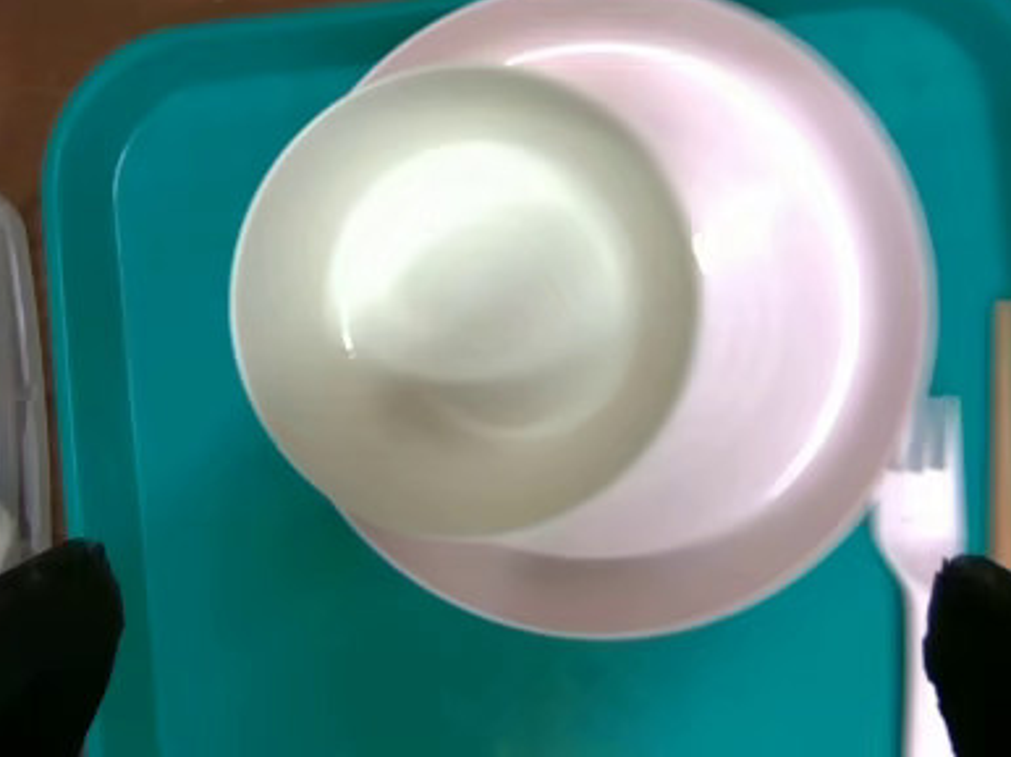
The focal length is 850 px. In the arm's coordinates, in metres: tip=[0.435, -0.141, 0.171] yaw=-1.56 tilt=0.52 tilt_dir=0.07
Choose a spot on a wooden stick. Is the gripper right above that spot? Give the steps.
Wooden stick: pixel (1004, 454)
Spot straight below the gripper: (540, 436)
Error right in the picture: about 0.137 m
Error up in the picture: about -0.004 m
Picture right, in the arm's axes = (cos(yaw), sin(yaw)) = (cos(-1.56), sin(-1.56)) = (0.011, -1.000)
Picture up, in the arm's axes = (-sin(yaw), cos(yaw)) = (1.000, 0.011)
Move = error right * picture right + error up * picture up = 0.137 * (0.011, -1.000) + (-0.004) * (1.000, 0.011) = (-0.002, -0.137) m
New position = tip + move = (0.435, -0.141) + (-0.002, -0.137) = (0.433, -0.278) m
Distance to move = sqrt((-0.002)^2 + (-0.137)^2) = 0.137 m
Lined up (within 0.02 m)? 0.137 >= 0.02, so no
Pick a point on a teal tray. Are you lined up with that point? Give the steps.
Teal tray: pixel (294, 653)
Spot straight below the gripper: (540, 436)
Error right in the picture: about -0.076 m
Error up in the picture: about -0.068 m
Picture right, in the arm's axes = (cos(yaw), sin(yaw)) = (cos(-1.56), sin(-1.56)) = (0.011, -1.000)
Picture up, in the arm's axes = (-sin(yaw), cos(yaw)) = (1.000, 0.011)
Move = error right * picture right + error up * picture up = -0.076 * (0.011, -1.000) + (-0.068) * (1.000, 0.011) = (-0.069, 0.075) m
New position = tip + move = (0.435, -0.141) + (-0.069, 0.075) = (0.366, -0.066) m
Distance to move = sqrt((-0.069)^2 + 0.075^2) = 0.102 m
Lined up (within 0.02 m)? 0.102 >= 0.02, so no
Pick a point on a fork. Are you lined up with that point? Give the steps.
Fork: pixel (923, 498)
Spot straight below the gripper: (540, 436)
Error right in the picture: about 0.112 m
Error up in the picture: about -0.017 m
Picture right, in the arm's axes = (cos(yaw), sin(yaw)) = (cos(-1.56), sin(-1.56)) = (0.011, -1.000)
Picture up, in the arm's axes = (-sin(yaw), cos(yaw)) = (1.000, 0.011)
Move = error right * picture right + error up * picture up = 0.112 * (0.011, -1.000) + (-0.017) * (1.000, 0.011) = (-0.016, -0.112) m
New position = tip + move = (0.435, -0.141) + (-0.016, -0.112) = (0.419, -0.253) m
Distance to move = sqrt((-0.016)^2 + (-0.112)^2) = 0.113 m
Lined up (within 0.02 m)? 0.113 >= 0.02, so no
